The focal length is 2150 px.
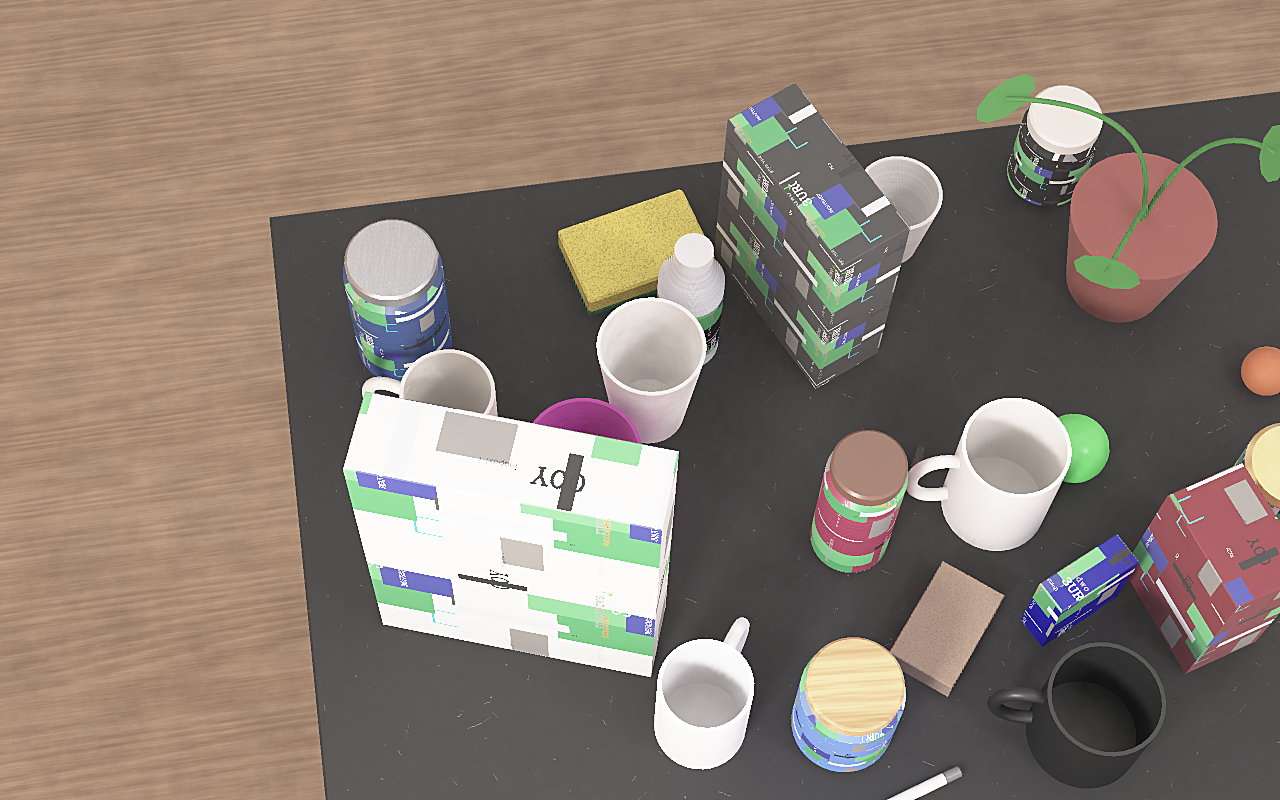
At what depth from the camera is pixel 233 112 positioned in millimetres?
2691

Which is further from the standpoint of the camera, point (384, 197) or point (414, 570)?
point (384, 197)

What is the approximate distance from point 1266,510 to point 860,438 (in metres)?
0.295

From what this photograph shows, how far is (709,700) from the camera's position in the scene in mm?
1625

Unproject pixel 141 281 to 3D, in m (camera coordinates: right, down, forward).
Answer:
(-0.600, -0.143, 2.584)

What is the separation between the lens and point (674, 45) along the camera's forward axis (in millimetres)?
2748

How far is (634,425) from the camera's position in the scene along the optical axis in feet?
5.334

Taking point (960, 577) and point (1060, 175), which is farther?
point (1060, 175)

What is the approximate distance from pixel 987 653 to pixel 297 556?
102.3 centimetres

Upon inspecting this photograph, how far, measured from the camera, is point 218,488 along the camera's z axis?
8.101 ft

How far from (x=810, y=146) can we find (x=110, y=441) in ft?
3.875

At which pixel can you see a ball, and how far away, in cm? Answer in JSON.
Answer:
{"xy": [1262, 371], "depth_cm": 172.0}

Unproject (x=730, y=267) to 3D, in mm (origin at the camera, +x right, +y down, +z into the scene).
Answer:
(75, -110, 1778)

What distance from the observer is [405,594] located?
157.8 centimetres

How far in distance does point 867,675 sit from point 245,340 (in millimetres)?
1227

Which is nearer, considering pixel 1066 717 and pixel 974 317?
pixel 1066 717

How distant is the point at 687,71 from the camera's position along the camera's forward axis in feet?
8.959

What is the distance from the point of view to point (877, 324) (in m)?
1.705
